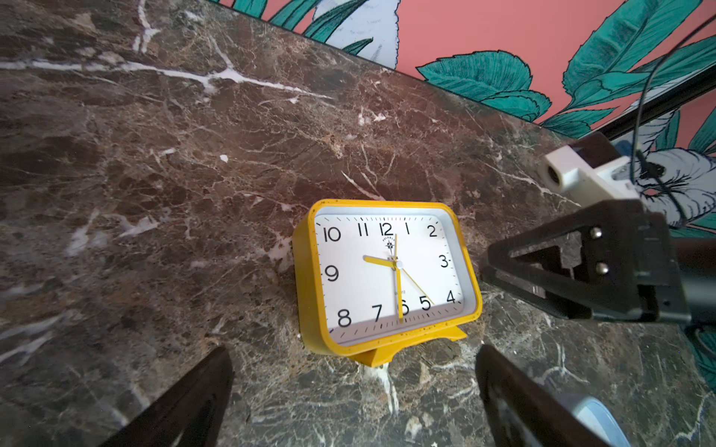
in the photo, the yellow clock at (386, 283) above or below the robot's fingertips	Above.
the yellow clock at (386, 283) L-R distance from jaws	1 inch right.
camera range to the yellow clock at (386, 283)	8 inches.
